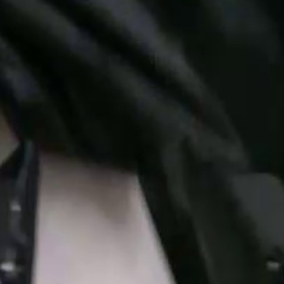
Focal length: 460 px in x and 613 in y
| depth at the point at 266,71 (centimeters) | 37 |
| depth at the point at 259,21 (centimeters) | 37 |
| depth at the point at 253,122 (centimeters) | 38 |
